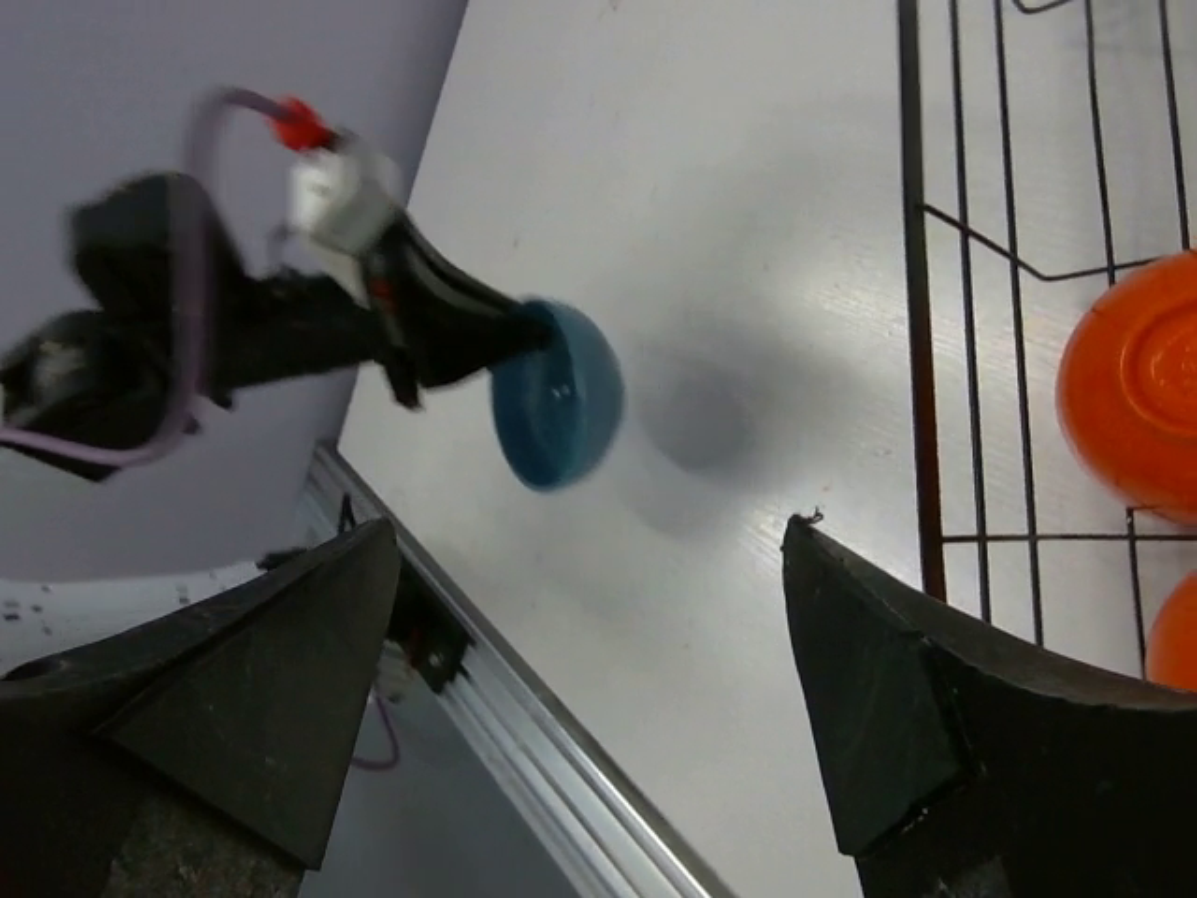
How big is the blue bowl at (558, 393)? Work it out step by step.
Actual size ≈ 10.6 cm
Edges: (558, 304), (558, 487)
Apparent size = 487 - 304 = 183 px
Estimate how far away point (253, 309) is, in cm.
39.4
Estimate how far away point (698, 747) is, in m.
0.479
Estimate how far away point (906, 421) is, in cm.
40.0
